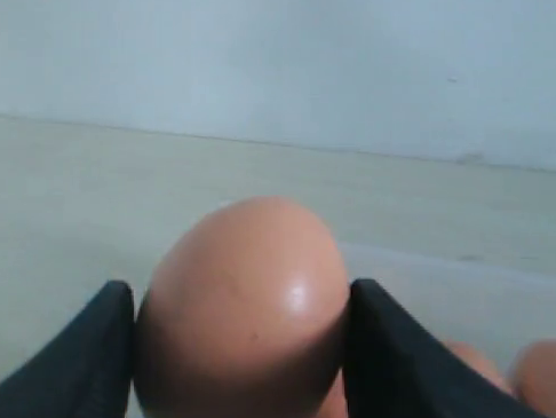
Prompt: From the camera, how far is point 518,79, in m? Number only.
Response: 0.411

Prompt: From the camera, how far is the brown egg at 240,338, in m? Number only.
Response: 0.100

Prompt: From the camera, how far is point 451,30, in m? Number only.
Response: 0.412

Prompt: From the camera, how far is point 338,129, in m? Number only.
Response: 0.501

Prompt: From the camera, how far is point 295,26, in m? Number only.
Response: 0.464

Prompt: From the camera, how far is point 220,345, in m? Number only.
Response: 0.101

